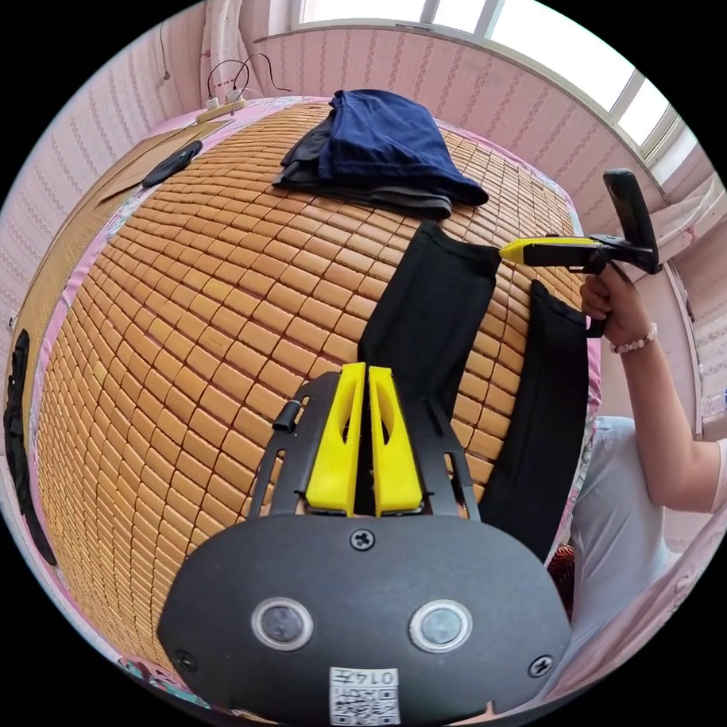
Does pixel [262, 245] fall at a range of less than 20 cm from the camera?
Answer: No
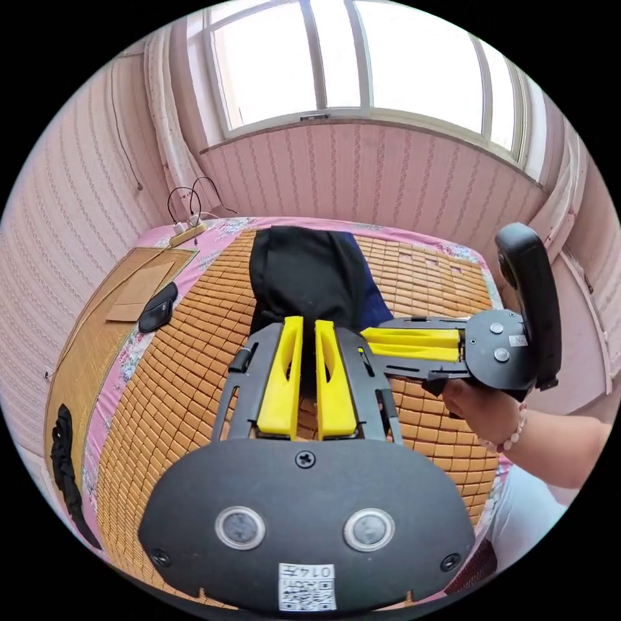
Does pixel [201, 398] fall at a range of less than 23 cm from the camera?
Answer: No
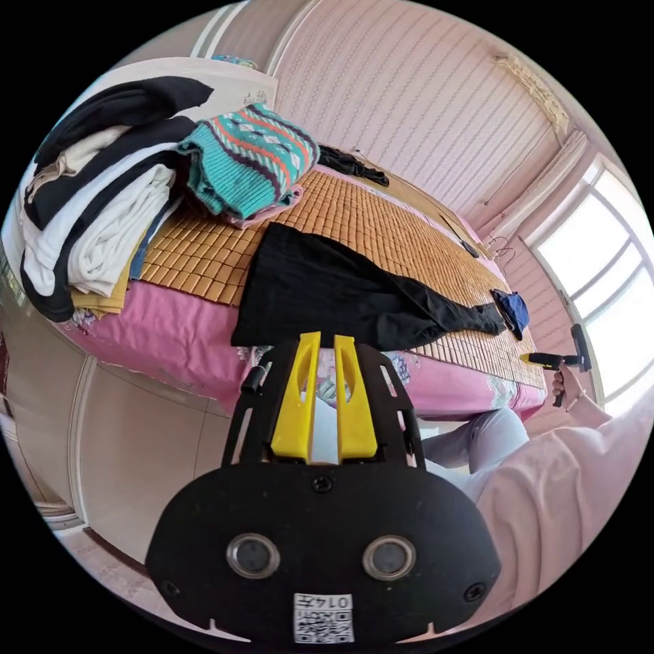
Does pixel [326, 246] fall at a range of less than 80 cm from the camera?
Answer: Yes
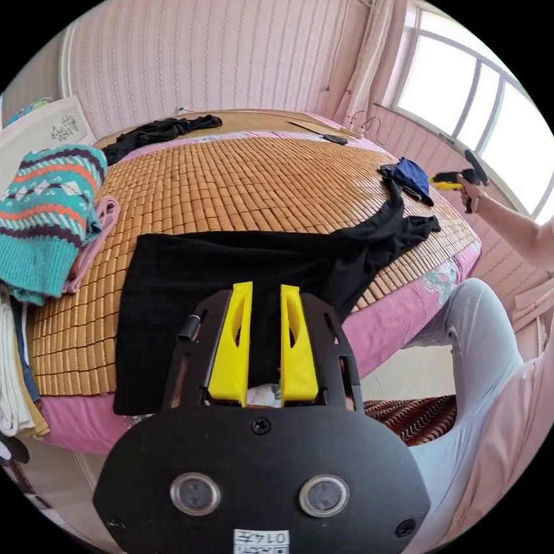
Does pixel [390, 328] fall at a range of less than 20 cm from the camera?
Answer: No
